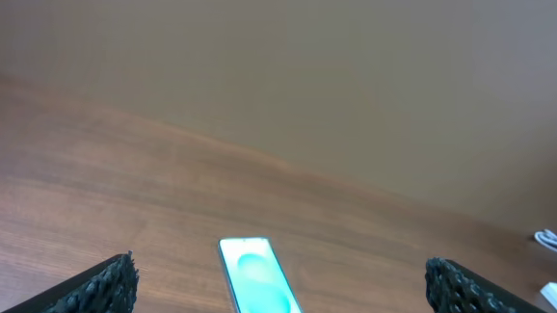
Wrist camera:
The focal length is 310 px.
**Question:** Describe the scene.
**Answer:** A brown wood-grain surface stretches across the view, with a plain greyish-beige area behind it. A white item with a bright turquoise panel lies near the bottom centre, and part of a white coiled cord shows at the right edge. Two dark, ridged gripper fingers poke in at the bottom corners.

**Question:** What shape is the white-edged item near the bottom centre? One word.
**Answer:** Rectangular

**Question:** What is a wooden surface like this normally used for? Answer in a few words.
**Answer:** Putting things on

**Question:** What distance is the point @ (x=261, y=296) from the camera at?
**Answer:** It's roughly 0.333m from the lens.

**Question:** Which one is more distant from the lens: the point at (x=333, y=273) or the point at (x=183, y=90)?
**Answer:** The point at (x=183, y=90).

